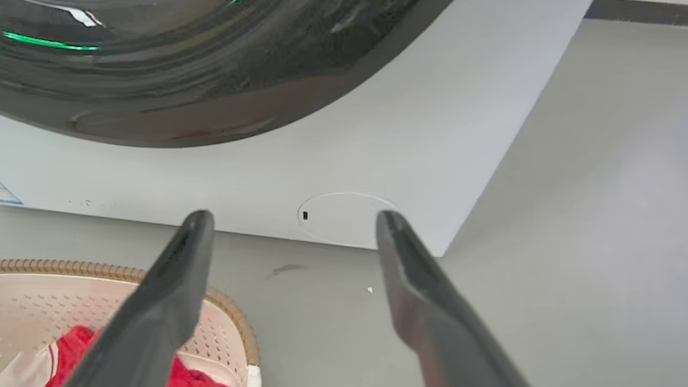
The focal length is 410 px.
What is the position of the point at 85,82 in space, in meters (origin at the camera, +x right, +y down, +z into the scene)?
(-0.175, -0.076, 0.259)

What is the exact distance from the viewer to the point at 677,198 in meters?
0.560

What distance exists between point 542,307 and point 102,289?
433 mm

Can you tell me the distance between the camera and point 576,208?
1.787ft

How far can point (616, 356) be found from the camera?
0.434 metres

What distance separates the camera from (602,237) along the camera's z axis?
1.706 feet

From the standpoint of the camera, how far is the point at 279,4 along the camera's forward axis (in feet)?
0.691

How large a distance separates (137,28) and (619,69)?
2.484 ft

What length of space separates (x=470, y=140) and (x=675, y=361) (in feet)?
1.101

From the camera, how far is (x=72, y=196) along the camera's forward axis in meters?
0.447

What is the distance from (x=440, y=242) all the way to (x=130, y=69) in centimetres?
32.1

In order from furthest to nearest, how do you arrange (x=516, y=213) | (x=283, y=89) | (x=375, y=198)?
1. (x=516, y=213)
2. (x=375, y=198)
3. (x=283, y=89)

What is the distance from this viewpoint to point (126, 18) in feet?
0.774

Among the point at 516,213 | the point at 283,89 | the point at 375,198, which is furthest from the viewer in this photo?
the point at 516,213

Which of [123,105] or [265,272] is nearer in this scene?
[123,105]

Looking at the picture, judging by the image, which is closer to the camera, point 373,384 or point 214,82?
point 214,82

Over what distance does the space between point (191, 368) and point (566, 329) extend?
0.380 meters

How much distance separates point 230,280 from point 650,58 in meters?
0.777

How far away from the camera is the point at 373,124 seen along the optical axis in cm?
30.8

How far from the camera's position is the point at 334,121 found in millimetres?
309

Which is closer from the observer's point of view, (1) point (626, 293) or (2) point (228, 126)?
(2) point (228, 126)

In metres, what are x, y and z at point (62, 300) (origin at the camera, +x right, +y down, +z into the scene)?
(-0.250, 0.096, 0.334)

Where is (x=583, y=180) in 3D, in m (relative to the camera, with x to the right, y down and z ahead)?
(0.307, -0.016, 0.573)
